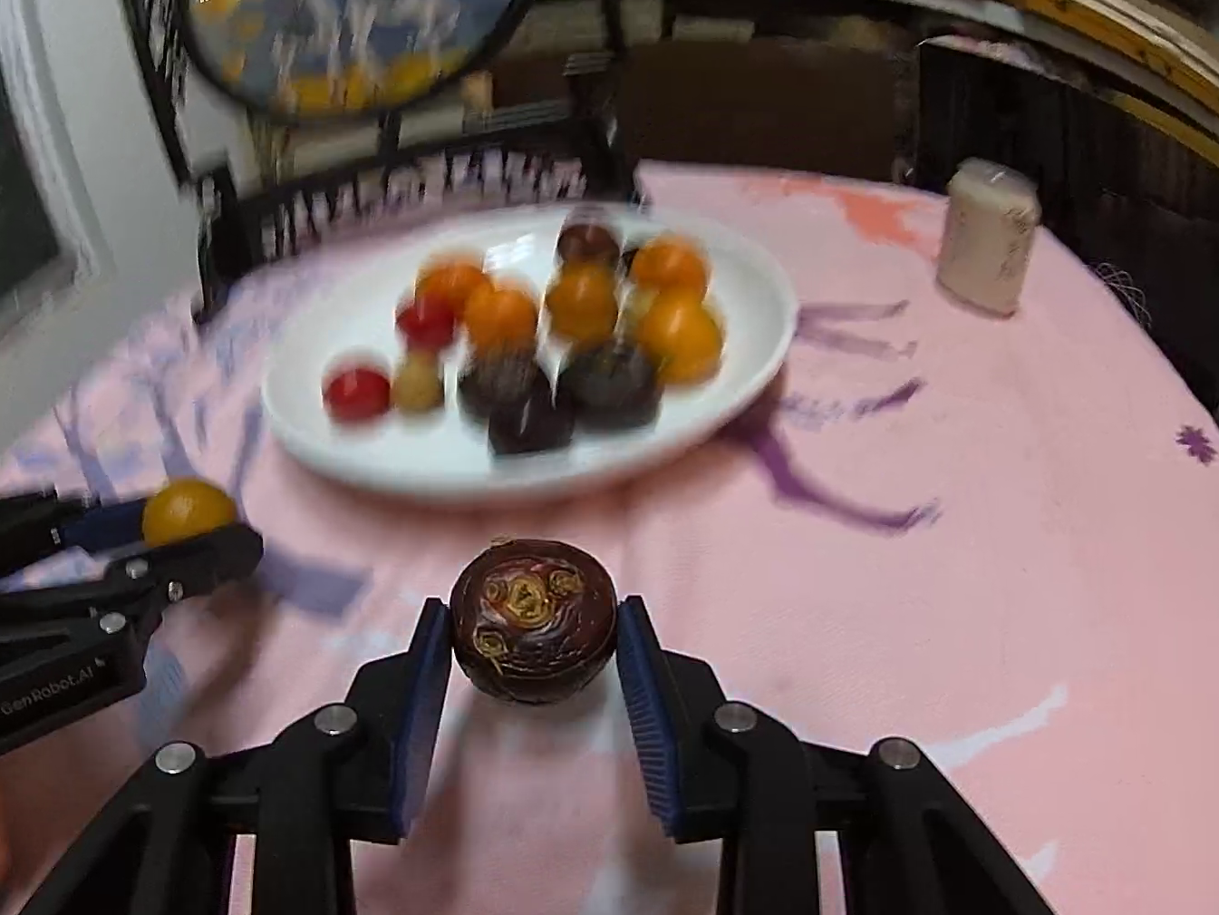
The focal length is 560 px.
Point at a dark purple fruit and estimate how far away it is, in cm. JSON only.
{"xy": [534, 633], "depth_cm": 11.3}
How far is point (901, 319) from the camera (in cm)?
25.8
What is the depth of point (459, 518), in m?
0.203
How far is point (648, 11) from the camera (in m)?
0.810
